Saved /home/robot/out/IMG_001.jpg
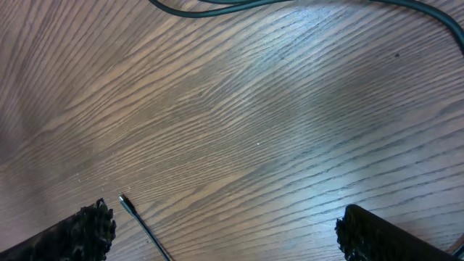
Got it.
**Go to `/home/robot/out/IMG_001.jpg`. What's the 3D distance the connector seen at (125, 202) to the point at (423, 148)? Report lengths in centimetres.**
33.4

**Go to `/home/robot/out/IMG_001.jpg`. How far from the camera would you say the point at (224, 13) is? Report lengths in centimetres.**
19.4

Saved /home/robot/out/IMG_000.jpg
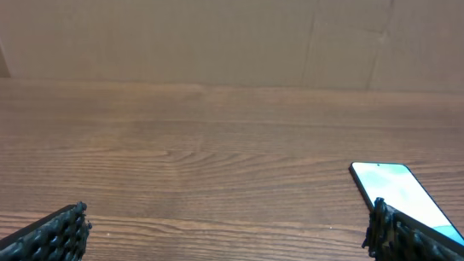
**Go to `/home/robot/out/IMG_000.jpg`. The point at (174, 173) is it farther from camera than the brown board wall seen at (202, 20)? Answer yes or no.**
No

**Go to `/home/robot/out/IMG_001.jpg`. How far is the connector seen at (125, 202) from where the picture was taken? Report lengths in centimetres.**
32.0

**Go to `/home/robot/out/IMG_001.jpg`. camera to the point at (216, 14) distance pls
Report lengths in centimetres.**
19.8

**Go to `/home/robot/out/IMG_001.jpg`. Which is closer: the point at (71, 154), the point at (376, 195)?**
point at (376, 195)

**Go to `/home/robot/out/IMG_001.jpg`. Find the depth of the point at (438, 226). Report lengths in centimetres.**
18.9

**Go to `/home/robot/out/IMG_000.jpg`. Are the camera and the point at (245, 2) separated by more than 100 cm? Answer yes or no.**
No

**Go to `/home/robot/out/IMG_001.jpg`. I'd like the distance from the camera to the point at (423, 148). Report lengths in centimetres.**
17.5

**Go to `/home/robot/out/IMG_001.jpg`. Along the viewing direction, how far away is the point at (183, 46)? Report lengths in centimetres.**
21.9

